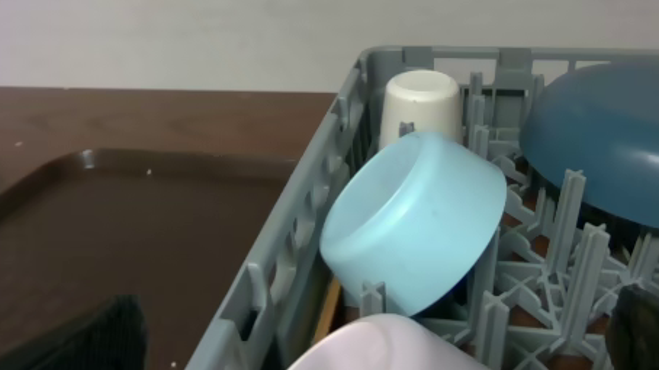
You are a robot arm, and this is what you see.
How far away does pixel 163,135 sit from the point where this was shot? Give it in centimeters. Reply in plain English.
The range from the camera to pixel 163,135 is 55.8 cm.

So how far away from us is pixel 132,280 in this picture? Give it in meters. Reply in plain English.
From where the picture was taken, pixel 132,280 is about 0.360 m away.

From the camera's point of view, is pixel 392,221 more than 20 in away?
No

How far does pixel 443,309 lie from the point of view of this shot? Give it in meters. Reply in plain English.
In camera coordinates, pixel 443,309 has a depth of 0.295 m.

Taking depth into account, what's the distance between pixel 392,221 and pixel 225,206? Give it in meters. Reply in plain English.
Measured in 3D, the distance from pixel 392,221 to pixel 225,206 is 0.235 m.

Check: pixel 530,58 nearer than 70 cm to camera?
Yes

